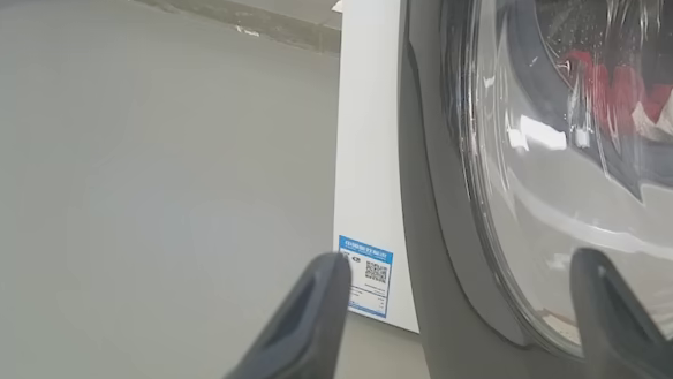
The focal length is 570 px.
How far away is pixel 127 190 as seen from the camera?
82.6 centimetres

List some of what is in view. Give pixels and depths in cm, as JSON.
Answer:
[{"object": "blue label", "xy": [367, 275], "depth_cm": 60.4}]

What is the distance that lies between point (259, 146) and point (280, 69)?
274 mm

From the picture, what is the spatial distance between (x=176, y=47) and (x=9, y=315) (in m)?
0.669

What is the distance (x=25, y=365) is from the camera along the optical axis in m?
0.606

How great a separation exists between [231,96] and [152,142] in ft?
0.616

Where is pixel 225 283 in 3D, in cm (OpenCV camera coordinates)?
(-12.7, 11.3, 70.1)

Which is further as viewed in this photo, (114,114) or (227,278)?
(114,114)

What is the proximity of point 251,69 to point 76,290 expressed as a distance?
1.921ft

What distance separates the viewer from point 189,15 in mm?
1286

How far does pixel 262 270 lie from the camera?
722 millimetres

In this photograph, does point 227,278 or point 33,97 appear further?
point 33,97

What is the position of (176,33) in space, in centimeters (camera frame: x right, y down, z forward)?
(-31.3, -31.3, 123.6)

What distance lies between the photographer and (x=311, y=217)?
805 millimetres

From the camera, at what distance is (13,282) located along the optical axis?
0.690 m

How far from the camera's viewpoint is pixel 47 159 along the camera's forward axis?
86.9cm

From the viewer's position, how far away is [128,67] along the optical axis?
1.108 m
